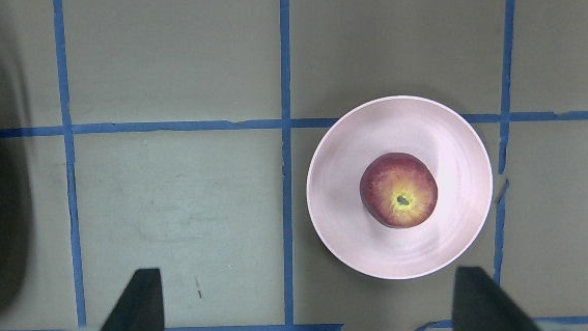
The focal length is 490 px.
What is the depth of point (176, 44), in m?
0.514
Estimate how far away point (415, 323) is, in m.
0.560
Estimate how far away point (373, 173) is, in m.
0.477
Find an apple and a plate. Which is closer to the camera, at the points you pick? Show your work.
Apple: at (398, 185), depth ≈ 46.4 cm
Plate: at (416, 126), depth ≈ 51.9 cm
Depths: 46.4 < 51.9
Closer to the camera: apple
